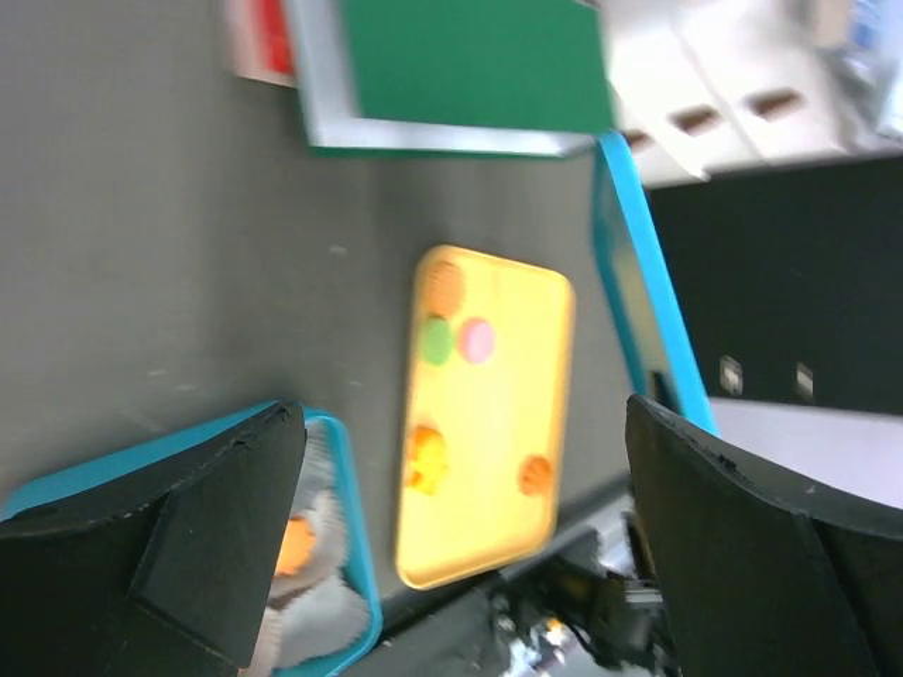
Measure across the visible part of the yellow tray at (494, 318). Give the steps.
Real size ≈ 30.9 cm
Opposite edges: (474, 572), (497, 259)
Size in the image = √((497 − 474)² + (572 − 259)²) = 314 px
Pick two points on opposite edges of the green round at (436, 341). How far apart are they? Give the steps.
Real size ≈ 4.1 cm
Opposite edges: (436, 318), (436, 364)
Size in the image = 364 − 318 = 46 px
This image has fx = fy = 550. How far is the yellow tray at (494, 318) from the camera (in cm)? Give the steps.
Distance = focal length × real size ÷ size in the image = 550 × 30.9 ÷ 314 = 54.1 cm
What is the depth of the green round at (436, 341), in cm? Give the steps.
Distance = focal length × real size ÷ size in the image = 550 × 4.1 ÷ 46 = 49.0 cm
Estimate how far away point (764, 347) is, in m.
0.664
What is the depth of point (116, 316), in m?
0.326
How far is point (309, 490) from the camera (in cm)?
39.5
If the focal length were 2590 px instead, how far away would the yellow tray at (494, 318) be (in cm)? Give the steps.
Distance = focal length × real size ÷ size in the image = 2590 × 30.9 ÷ 314 = 254.9 cm
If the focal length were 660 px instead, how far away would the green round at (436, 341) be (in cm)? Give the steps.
Distance = focal length × real size ÷ size in the image = 660 × 4.1 ÷ 46 = 58.8 cm
